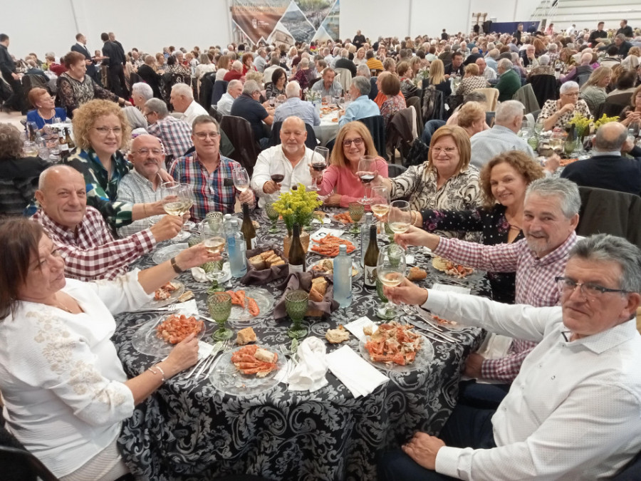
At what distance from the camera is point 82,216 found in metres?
2.10

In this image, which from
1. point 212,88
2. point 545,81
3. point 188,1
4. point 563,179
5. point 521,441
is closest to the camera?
point 521,441

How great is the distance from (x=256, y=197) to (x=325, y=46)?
13.8m

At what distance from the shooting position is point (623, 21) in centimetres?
1508

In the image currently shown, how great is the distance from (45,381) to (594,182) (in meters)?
3.64

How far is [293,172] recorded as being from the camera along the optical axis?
3482 mm

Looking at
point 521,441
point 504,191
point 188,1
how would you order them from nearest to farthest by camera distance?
point 521,441, point 504,191, point 188,1

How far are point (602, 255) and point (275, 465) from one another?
1.35 metres

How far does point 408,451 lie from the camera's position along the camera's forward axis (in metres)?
1.57

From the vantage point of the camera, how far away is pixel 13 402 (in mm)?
1366

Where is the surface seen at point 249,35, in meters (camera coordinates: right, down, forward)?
(-3.08, -8.90, 17.92)

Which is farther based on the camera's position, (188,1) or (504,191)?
(188,1)

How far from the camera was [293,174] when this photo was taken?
3.48m

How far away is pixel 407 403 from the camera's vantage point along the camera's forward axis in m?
1.53

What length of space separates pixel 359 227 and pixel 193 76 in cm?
987

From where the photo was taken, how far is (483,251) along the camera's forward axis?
2.12 m

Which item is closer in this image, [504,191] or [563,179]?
[563,179]

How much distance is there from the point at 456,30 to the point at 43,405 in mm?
25957

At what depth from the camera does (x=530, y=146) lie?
4.09m

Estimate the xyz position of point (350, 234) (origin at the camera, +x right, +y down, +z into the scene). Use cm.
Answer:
(19, -4, 255)

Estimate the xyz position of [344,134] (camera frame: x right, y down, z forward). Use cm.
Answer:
(19, -82, 320)

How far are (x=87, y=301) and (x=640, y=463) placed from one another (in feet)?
6.08
